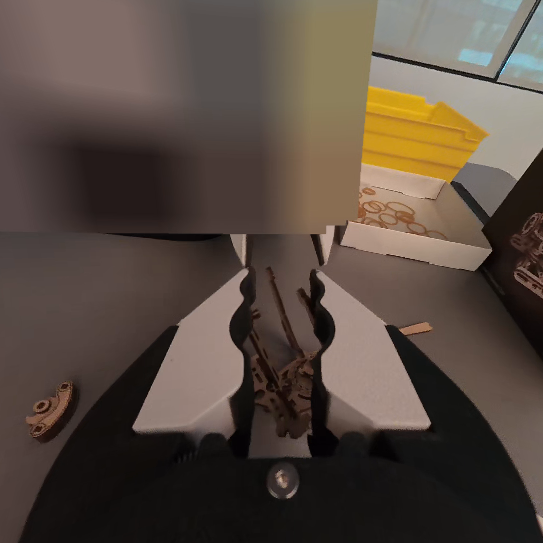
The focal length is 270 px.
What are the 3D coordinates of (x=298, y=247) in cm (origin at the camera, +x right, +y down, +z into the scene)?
(3.3, -2.5, 31.3)

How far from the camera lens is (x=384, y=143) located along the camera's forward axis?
0.413 meters

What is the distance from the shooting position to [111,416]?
0.213ft

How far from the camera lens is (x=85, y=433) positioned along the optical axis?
0.202 feet

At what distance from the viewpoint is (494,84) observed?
2225mm

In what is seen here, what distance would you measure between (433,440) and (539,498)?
0.632 feet

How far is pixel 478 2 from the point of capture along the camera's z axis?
2.029m

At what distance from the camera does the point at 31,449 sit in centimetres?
15.0

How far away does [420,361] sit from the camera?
0.246ft

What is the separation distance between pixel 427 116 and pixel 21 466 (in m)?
0.729

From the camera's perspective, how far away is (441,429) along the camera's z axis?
57 millimetres

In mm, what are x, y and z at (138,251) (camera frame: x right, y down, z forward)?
(-129, -17, 278)

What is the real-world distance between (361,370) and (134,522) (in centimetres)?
5.8

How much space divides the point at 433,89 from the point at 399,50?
41.0cm

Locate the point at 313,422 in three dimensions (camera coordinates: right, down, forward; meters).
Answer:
(0.028, 0.101, 0.171)

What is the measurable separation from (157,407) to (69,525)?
0.024 metres

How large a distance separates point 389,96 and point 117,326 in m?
0.610

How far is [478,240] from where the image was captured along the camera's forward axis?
321 millimetres
